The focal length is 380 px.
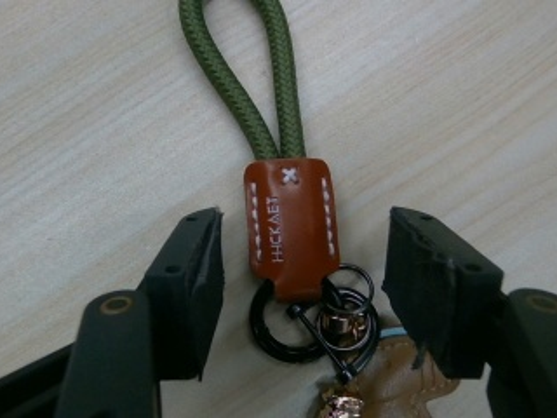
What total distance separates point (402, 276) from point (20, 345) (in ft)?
0.358

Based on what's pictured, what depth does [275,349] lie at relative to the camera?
110 mm

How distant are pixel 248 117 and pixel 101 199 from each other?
5.0 centimetres

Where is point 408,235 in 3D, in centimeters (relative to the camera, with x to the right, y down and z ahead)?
(2.8, 0.6, 8.2)

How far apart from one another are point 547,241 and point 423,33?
78mm

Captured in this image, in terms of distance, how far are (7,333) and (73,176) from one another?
1.95 inches

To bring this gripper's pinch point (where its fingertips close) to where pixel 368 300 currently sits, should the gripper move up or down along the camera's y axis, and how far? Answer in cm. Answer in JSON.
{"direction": "down", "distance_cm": 1.9}

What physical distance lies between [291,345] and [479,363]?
5.5 cm

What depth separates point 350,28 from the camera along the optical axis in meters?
0.121

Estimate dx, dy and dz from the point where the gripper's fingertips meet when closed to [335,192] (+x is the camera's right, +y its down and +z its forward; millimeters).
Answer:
(9, -13, 4)

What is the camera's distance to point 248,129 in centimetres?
11.0

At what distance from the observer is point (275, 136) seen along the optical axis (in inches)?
4.62

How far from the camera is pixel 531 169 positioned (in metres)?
0.123

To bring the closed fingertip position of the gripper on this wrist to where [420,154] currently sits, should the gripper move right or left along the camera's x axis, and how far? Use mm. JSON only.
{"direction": "right", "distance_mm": 37}

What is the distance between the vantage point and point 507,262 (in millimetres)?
121

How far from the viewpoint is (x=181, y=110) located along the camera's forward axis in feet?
0.380

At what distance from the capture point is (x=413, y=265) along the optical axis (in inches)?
3.18

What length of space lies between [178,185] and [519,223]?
10.9 centimetres

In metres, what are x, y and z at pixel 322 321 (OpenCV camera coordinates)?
(0.013, 0.032, 0.109)

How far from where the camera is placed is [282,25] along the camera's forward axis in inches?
4.49

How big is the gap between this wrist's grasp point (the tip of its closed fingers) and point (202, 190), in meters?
0.034

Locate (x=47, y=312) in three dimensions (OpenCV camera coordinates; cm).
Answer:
(-6.8, 3.0, 11.0)
